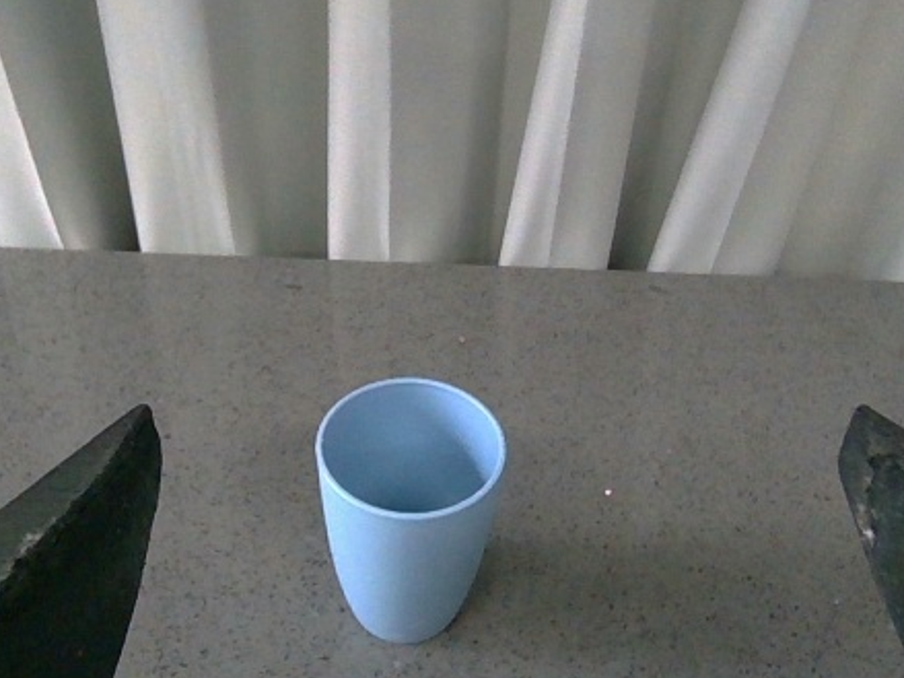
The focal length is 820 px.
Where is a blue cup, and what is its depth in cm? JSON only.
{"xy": [410, 448], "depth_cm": 39.2}
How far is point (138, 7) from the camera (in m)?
0.537
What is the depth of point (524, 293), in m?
0.629
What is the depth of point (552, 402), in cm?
52.4
